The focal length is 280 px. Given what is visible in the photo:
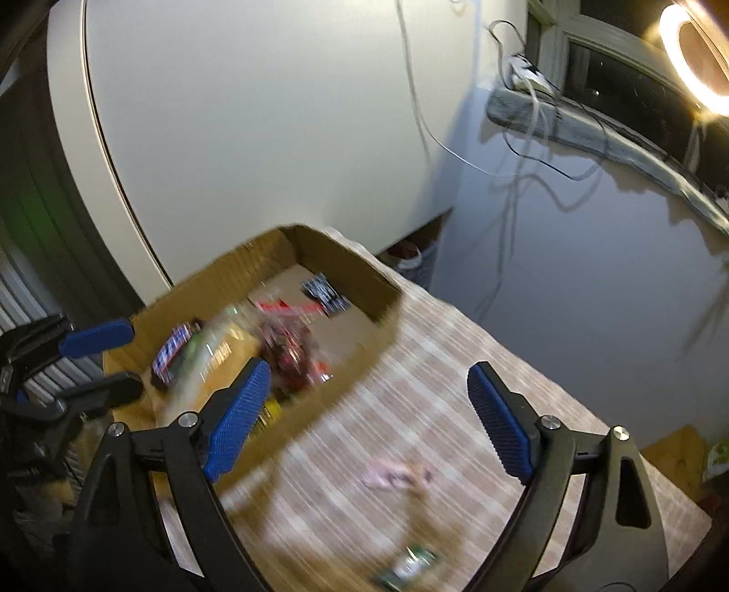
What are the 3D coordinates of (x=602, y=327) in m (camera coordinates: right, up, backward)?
(0.543, -0.090, -0.472)

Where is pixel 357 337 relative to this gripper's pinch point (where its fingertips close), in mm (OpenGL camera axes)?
(-10, -10, -133)

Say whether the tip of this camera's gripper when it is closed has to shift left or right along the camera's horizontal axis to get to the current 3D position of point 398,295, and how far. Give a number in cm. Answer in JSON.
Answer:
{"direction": "right", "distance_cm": 2.5}

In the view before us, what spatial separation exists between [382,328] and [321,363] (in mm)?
74

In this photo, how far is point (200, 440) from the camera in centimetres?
6.1

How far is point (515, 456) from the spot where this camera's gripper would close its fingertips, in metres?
0.080

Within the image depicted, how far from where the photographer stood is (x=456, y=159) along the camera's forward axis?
560 mm

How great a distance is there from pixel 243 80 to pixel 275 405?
1.011 feet

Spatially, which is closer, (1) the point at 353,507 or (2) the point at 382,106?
(1) the point at 353,507

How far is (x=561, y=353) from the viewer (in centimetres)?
60.0

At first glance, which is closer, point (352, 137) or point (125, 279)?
point (125, 279)

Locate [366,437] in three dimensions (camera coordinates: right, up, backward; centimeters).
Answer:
(0.0, -11.9, -20.1)

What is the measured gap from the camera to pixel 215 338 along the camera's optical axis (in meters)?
0.170

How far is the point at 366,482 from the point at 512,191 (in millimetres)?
593

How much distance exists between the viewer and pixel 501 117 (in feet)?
1.422

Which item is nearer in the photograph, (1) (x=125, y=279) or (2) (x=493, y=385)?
(2) (x=493, y=385)

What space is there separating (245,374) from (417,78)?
1.524ft

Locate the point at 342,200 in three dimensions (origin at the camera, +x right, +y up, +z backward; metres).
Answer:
(-0.036, 0.133, -0.408)

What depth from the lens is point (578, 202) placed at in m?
0.416

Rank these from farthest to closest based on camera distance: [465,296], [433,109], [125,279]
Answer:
[465,296] → [433,109] → [125,279]

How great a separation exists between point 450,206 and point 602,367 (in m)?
0.581

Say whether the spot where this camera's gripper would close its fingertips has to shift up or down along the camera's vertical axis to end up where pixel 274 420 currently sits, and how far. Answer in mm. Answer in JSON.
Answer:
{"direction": "down", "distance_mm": 44}

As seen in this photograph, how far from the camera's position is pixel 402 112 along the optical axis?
1.241 ft

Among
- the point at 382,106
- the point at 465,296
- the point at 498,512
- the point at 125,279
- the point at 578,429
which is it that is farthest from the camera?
the point at 465,296

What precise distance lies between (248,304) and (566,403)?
1.139ft

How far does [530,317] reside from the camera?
2.102ft

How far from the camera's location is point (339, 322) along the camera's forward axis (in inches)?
10.81
